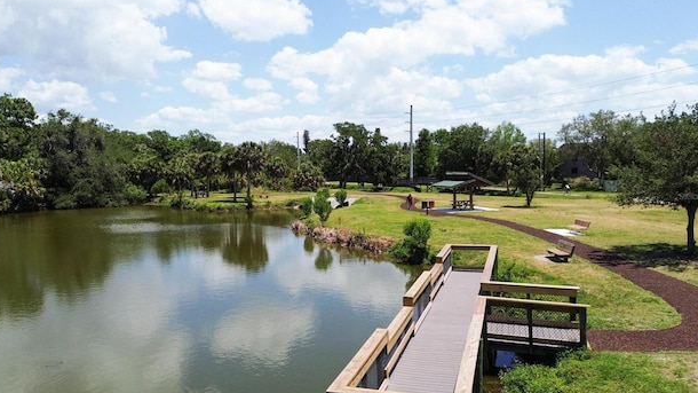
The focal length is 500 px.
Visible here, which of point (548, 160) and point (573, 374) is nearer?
point (573, 374)

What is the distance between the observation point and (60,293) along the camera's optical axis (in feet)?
68.8

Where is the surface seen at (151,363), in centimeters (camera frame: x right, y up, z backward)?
(-529, -448, -1333)

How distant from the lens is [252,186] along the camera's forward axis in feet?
257

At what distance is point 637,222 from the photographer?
30979 mm

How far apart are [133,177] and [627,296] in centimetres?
6922

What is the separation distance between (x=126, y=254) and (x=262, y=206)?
28.5m

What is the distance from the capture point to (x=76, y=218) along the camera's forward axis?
167ft

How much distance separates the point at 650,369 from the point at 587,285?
23.1 ft

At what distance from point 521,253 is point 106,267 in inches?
825

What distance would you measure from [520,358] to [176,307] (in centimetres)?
1252

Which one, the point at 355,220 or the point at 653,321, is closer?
the point at 653,321

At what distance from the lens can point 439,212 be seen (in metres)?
38.3

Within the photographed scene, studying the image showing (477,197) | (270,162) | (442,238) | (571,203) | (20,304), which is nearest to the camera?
(20,304)

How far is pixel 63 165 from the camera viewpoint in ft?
207

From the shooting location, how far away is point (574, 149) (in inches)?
3074

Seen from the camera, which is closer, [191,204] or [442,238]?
[442,238]

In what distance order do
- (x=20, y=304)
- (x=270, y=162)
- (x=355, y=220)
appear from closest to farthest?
(x=20, y=304) < (x=355, y=220) < (x=270, y=162)

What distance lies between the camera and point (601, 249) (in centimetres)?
2225

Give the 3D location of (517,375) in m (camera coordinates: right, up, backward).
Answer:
(3.60, -3.81, -10.56)

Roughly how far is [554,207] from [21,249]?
39842mm

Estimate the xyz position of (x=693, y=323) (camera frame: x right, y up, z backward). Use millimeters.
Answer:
(8620, -3173, -12346)

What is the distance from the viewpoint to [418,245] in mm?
25221
